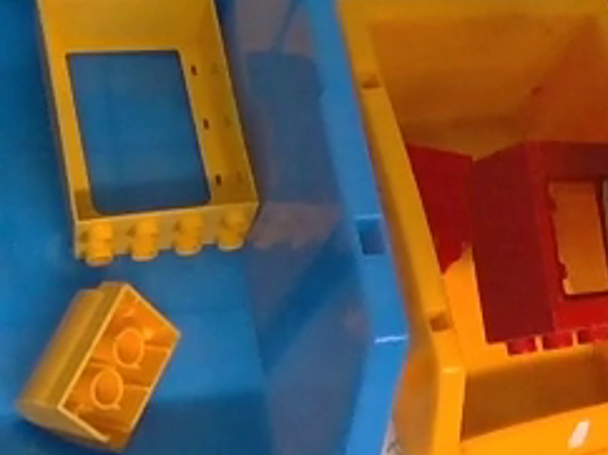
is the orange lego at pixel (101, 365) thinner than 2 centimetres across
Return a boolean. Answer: false
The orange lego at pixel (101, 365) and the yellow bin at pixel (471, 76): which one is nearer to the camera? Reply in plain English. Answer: The orange lego is closest.
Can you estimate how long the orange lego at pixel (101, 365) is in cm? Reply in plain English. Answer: Approximately 5.3 centimetres.
